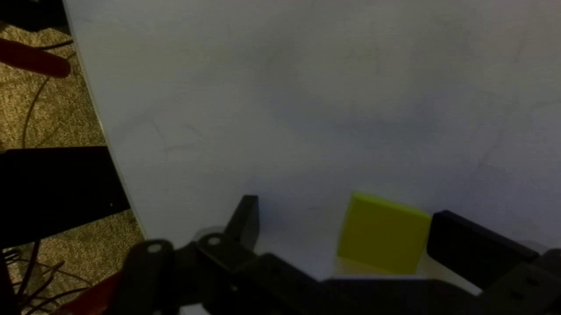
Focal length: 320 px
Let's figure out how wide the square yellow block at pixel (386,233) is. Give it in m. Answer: About 0.035 metres across.
